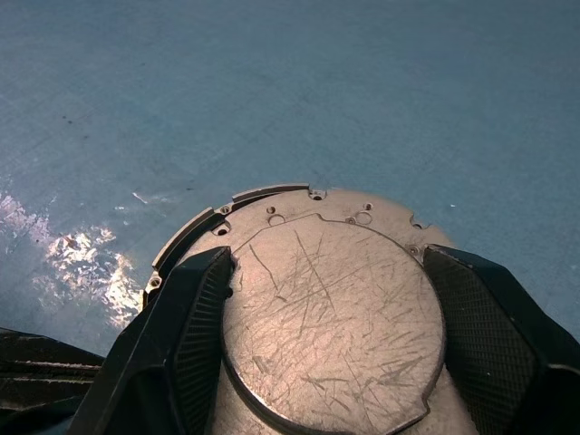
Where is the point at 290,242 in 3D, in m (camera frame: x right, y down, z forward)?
(0.001, 0.007, 0.102)

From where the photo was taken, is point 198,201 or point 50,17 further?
point 50,17

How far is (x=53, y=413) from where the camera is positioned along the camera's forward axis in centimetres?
8.6

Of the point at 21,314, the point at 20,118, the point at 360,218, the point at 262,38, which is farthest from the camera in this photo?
the point at 262,38

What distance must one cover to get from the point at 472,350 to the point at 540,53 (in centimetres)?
25.1

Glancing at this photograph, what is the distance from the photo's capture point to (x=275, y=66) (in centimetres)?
23.3

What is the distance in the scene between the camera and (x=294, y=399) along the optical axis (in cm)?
7.4

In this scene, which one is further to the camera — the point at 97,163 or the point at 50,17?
the point at 50,17

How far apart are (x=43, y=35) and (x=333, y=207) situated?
0.27 metres

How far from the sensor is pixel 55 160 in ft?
0.62

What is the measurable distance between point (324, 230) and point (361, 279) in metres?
0.02

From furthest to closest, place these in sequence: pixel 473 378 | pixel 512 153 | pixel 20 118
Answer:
pixel 20 118
pixel 512 153
pixel 473 378

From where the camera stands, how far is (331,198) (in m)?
0.12

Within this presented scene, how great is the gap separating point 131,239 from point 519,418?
14.7 centimetres

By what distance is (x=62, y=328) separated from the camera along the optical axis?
0.443 feet

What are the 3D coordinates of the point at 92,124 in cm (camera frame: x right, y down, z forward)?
(-11.0, -5.2, 20.4)

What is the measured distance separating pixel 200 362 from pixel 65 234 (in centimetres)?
12.1

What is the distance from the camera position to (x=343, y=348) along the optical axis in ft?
0.27

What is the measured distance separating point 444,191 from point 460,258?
0.311 feet

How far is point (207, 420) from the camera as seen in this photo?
7.7 cm

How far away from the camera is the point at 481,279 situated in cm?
7.6

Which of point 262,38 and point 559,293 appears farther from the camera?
point 262,38

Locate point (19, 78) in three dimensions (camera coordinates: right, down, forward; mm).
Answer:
(-173, -90, 232)
